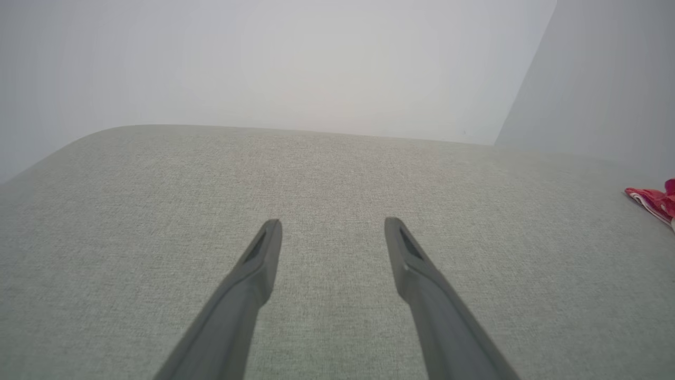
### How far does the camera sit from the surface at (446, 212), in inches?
Roughly 10.8 in

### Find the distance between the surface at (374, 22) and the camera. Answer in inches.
Roughly 21.0 in

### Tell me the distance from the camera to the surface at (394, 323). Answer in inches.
Roughly 7.1 in

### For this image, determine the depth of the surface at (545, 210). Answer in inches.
Roughly 11.7 in

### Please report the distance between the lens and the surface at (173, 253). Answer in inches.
Roughly 8.3 in

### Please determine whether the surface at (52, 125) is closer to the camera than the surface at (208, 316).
Nope

